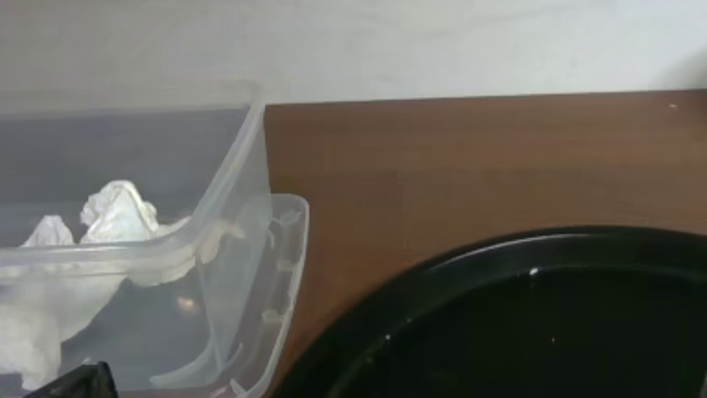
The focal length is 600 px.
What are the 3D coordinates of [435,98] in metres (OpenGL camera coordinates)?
(0.087, 0.105, -0.619)

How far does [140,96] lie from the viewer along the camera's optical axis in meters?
0.428

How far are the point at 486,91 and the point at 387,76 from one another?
10.5 cm

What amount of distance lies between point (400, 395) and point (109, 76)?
0.494 meters

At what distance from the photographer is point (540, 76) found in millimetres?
596

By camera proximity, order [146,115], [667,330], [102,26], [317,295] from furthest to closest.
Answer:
[102,26]
[146,115]
[317,295]
[667,330]

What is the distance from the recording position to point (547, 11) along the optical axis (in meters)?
0.561

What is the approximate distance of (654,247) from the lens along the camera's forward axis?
1.170 feet

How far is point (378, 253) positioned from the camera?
0.407m

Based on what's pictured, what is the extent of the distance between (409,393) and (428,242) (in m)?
0.131

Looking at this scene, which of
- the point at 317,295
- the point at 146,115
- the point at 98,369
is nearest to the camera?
the point at 98,369

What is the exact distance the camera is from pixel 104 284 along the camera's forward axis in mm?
274

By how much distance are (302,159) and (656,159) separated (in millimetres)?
302

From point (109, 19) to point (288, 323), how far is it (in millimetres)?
413

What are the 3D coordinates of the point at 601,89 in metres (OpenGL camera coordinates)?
(0.258, 0.114, -0.596)

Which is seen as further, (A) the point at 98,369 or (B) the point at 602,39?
(B) the point at 602,39

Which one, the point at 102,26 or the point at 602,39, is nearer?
the point at 602,39

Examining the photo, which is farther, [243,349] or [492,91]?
[492,91]

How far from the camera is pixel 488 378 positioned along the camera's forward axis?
0.304 meters

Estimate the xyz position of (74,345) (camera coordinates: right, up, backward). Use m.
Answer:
(-0.145, -0.077, -0.332)

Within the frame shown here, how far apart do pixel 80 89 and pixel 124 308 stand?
1.458 feet

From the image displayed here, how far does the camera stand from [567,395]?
0.948 ft

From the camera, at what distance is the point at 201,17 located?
0.600 metres
